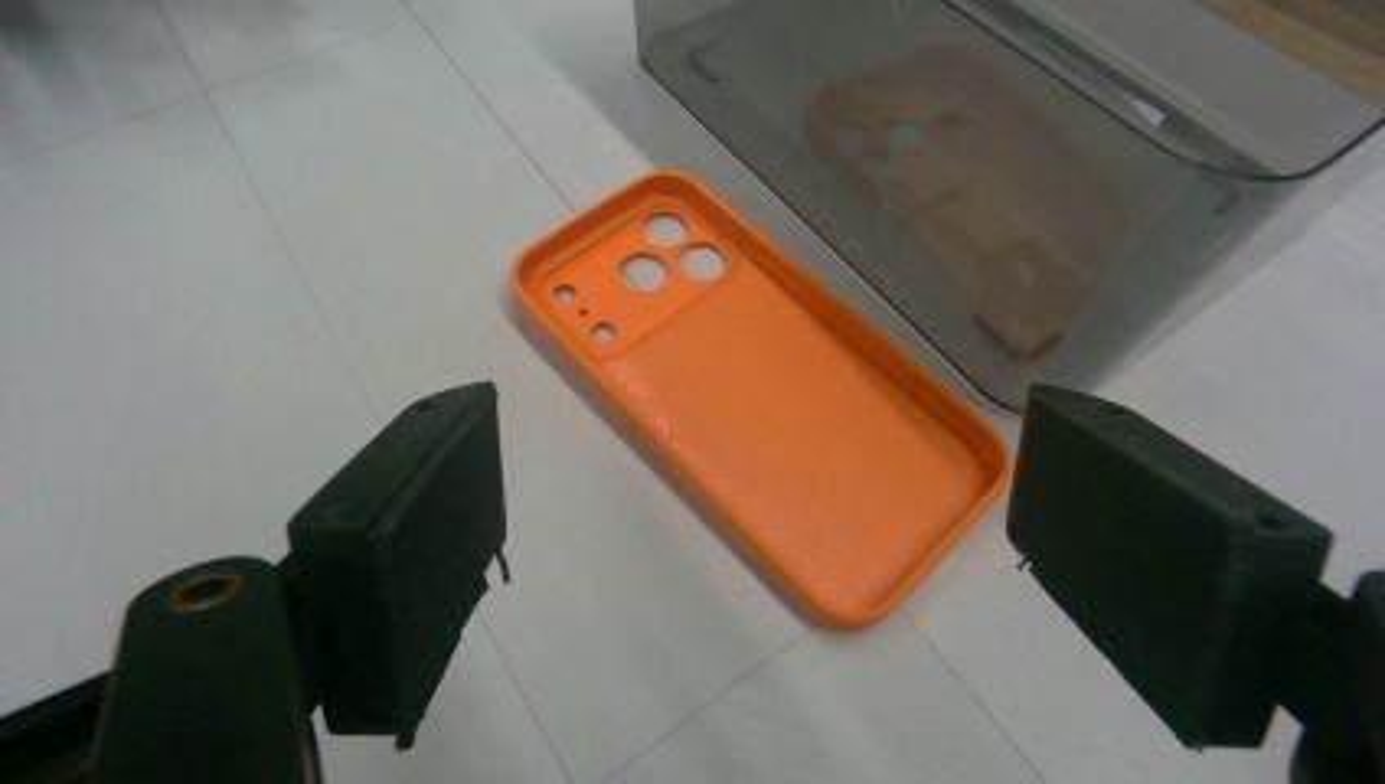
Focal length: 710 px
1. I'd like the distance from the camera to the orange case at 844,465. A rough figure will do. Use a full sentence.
The picture puts the orange case at 844,465 at a depth of 21cm.
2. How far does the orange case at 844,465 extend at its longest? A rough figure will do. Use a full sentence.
The object referred to as the orange case at 844,465 is roughly 16cm long.
